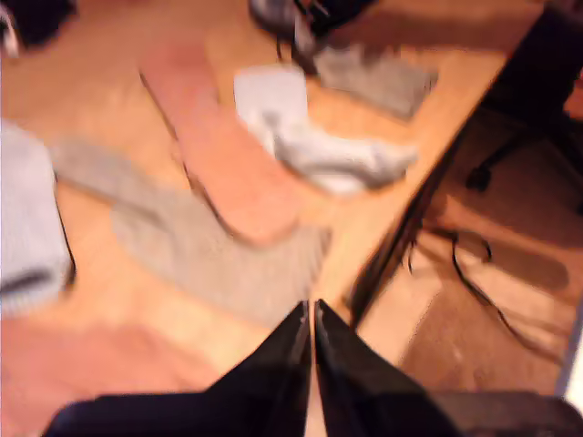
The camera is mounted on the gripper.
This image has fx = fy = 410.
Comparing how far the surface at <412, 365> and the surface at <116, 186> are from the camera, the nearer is the surface at <116, 186>.
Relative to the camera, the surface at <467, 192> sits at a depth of 140.2 cm.
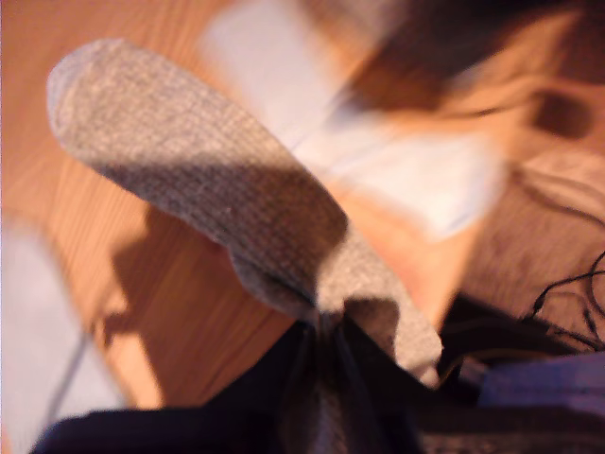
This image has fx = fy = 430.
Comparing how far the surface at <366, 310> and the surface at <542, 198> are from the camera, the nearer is the surface at <366, 310>.
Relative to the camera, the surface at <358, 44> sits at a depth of 32.6 cm.
